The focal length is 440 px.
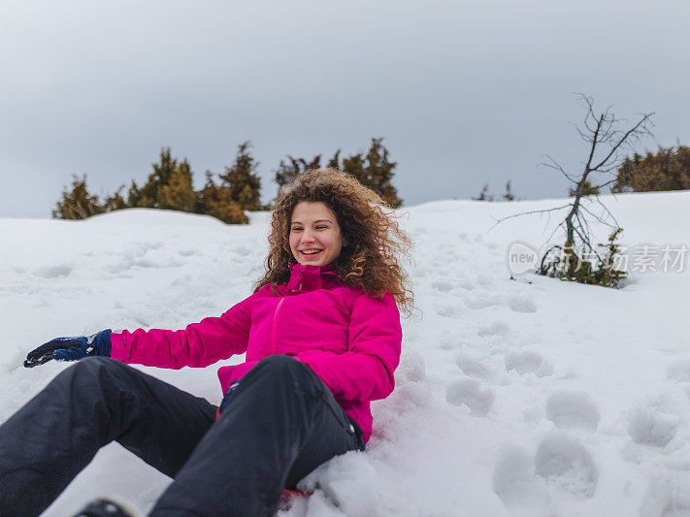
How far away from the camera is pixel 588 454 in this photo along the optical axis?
180 centimetres

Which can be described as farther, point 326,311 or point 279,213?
point 279,213

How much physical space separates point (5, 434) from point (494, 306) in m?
3.27

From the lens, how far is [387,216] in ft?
8.18

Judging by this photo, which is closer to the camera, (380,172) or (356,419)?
(356,419)

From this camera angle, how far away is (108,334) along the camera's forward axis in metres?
1.99

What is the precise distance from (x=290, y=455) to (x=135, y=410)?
618 millimetres

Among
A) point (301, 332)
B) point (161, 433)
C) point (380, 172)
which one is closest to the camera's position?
point (161, 433)

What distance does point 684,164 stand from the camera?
15873 millimetres

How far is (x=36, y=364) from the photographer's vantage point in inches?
73.0

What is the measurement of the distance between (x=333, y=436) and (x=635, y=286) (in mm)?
3957

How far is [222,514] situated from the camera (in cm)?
105

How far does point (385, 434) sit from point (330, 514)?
1.96ft

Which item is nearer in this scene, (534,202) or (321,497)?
(321,497)

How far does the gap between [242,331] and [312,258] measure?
1.71ft

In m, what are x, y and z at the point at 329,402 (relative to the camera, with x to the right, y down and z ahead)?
(-0.05, 0.47, 1.44)

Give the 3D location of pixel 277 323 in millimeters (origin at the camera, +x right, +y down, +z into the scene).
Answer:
(-305, 291, 1960)

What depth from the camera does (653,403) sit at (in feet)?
6.94

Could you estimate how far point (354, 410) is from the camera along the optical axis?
1751 millimetres

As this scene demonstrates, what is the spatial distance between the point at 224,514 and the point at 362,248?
1.43m

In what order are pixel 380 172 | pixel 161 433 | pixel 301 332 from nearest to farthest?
pixel 161 433 → pixel 301 332 → pixel 380 172

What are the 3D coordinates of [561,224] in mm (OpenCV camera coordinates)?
(2359, -370, 4857)

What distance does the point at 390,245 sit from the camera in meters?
2.42
